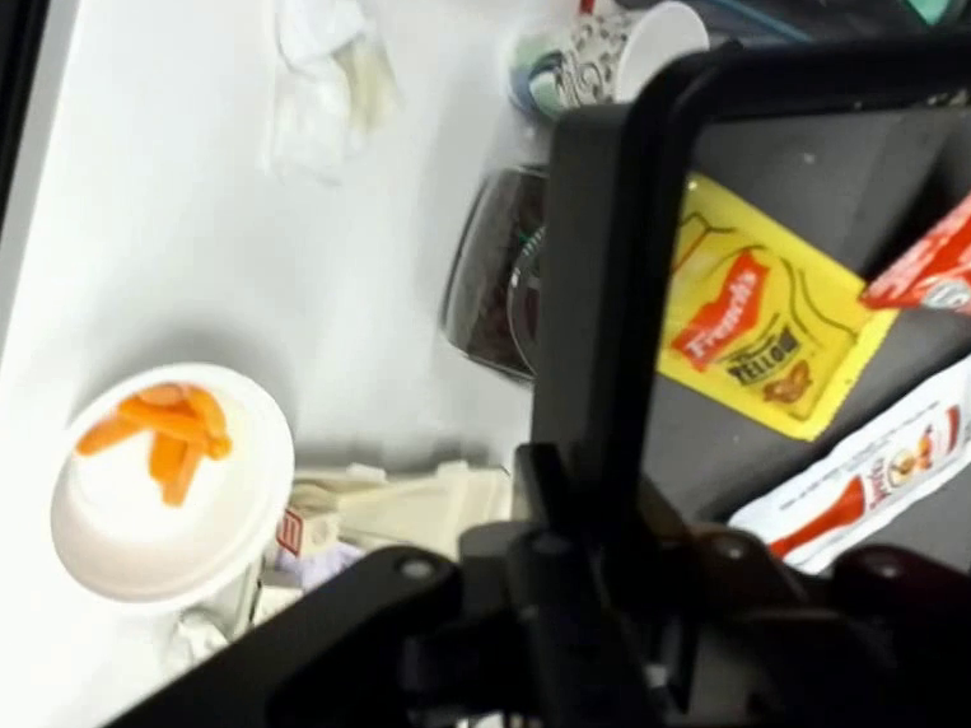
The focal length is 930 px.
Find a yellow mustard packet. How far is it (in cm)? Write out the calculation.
Pixel: (773, 335)
Edges: (700, 392), (800, 239)
Span in the image = √((800 - 700)² + (392 - 239)²) = 183 px
True span ≈ 3.8 cm
Depth = focal length × true span / span in the image = 930 × 3.8 / 183 = 19.3 cm
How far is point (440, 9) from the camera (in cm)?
54.6
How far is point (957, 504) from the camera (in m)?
0.256
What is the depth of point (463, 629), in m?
0.120
